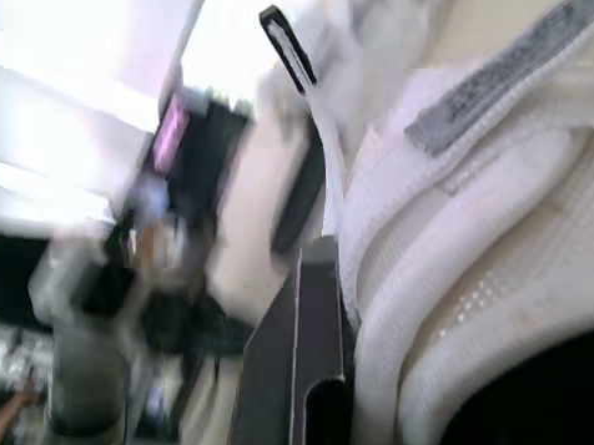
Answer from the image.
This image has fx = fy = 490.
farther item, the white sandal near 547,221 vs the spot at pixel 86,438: The spot at pixel 86,438
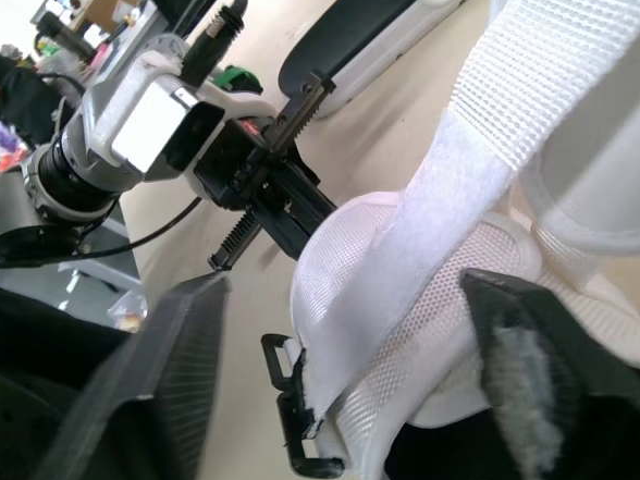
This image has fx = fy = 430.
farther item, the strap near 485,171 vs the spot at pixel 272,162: The spot at pixel 272,162
